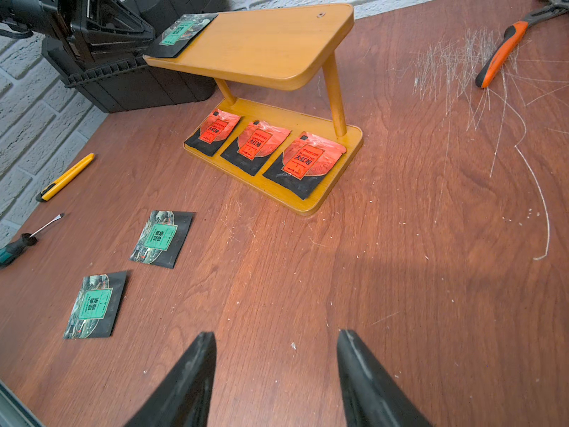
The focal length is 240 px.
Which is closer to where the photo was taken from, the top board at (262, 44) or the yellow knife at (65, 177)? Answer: top board
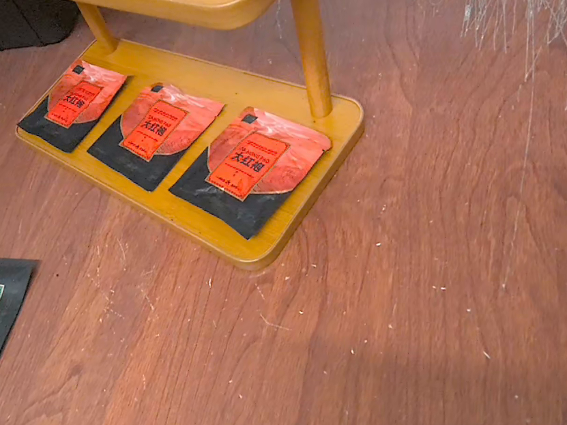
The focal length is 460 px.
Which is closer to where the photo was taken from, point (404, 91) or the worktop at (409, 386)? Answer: worktop at (409, 386)
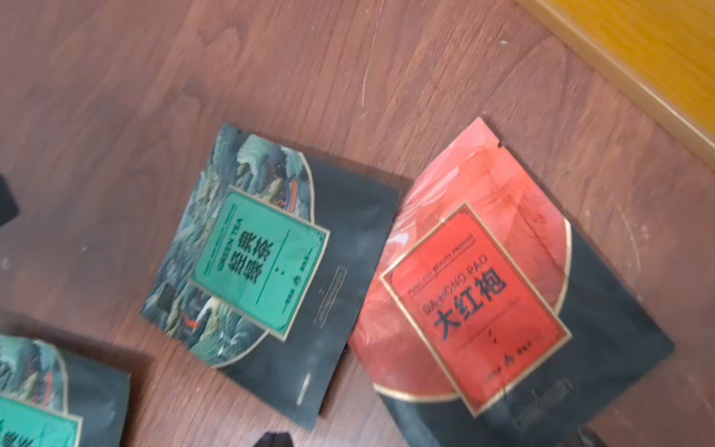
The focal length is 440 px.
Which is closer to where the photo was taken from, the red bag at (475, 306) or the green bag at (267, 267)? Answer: red bag
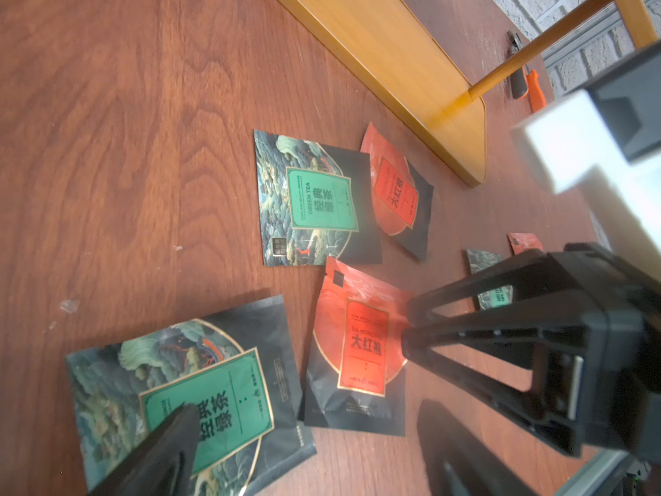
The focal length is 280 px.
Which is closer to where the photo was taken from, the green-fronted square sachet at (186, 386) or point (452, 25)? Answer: green-fronted square sachet at (186, 386)
